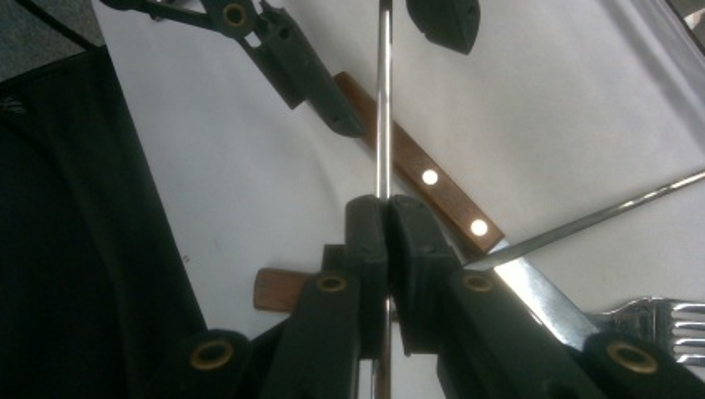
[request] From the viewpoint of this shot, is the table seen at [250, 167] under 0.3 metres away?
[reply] yes
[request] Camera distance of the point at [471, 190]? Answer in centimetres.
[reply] 15 centimetres
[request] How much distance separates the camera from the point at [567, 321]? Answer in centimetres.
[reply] 14 centimetres
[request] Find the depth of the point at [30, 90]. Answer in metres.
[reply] 0.25 metres
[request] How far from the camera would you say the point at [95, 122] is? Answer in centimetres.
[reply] 23 centimetres
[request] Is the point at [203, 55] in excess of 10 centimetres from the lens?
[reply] yes
